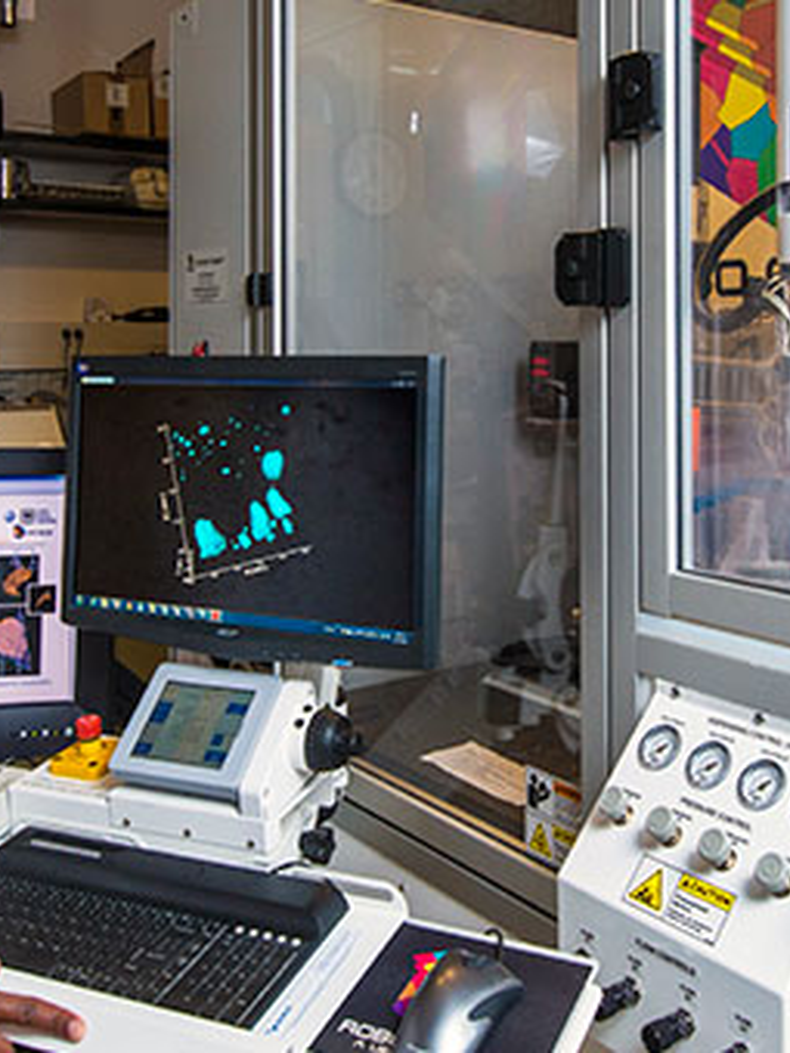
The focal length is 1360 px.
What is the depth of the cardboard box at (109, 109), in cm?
421.1
